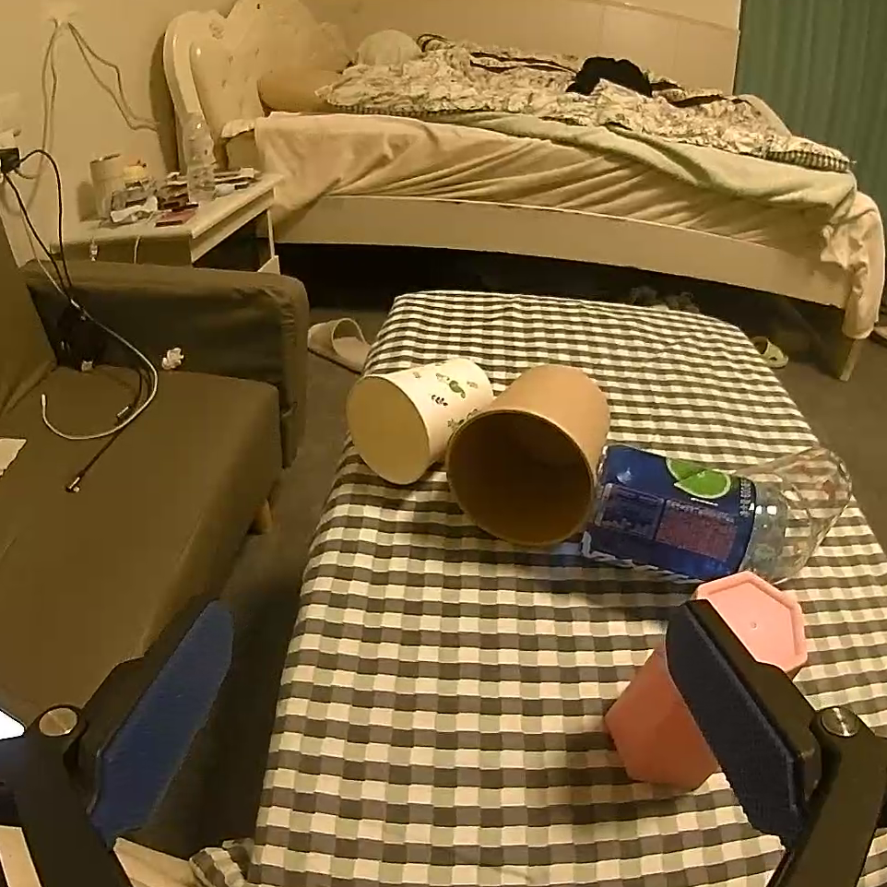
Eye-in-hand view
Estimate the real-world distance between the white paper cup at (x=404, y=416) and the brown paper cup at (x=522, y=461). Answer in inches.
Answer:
3.2
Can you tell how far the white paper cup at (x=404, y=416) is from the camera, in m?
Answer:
0.335
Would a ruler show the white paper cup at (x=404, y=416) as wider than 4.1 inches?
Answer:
nope
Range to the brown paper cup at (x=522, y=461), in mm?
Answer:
357
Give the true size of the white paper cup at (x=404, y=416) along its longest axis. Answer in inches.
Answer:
3.6
